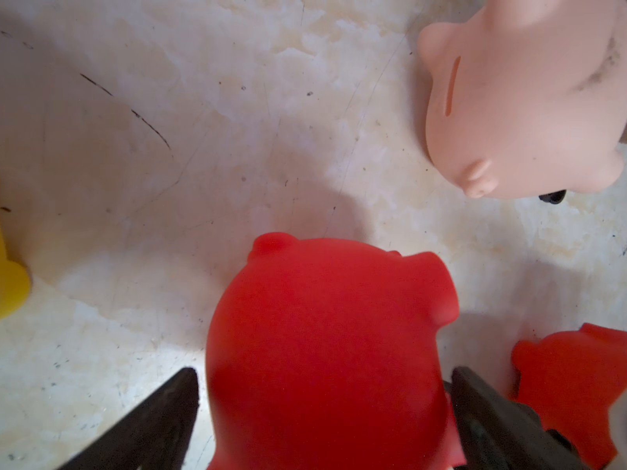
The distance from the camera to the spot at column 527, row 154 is 13 centimetres.
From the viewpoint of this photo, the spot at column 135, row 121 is 14 centimetres away.
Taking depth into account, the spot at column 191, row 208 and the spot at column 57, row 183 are 6 centimetres apart.
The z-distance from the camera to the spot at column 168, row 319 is 15 centimetres.
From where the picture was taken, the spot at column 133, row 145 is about 14 centimetres away.
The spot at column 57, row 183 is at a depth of 13 centimetres.
